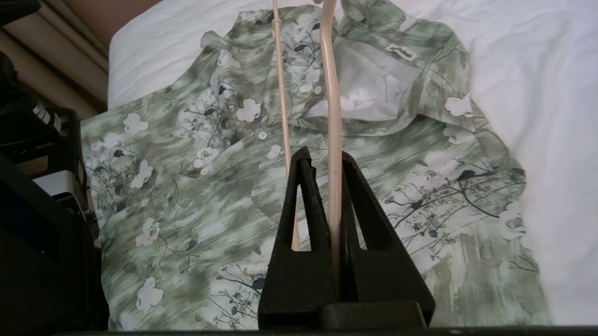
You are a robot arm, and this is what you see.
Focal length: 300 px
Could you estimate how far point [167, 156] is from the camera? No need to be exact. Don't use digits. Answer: forty-nine centimetres
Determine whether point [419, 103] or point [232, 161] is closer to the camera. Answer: point [419, 103]
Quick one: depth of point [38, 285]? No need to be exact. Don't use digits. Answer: thirty-five centimetres
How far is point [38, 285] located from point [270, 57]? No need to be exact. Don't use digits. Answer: forty-six centimetres
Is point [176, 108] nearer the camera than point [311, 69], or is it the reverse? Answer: point [311, 69]
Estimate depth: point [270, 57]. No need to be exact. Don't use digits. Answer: fifty-four centimetres
